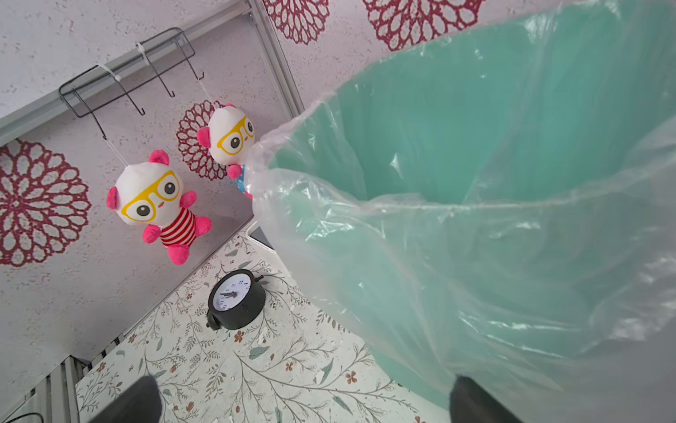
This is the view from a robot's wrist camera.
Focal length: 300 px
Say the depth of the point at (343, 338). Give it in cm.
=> 39.0 centimeters
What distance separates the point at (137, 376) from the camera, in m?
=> 0.451 meters
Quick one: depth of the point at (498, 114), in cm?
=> 28.7 centimeters
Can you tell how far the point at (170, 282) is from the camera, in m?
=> 0.663 meters
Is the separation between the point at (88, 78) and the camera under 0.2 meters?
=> nope
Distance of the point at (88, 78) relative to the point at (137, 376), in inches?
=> 19.0 inches
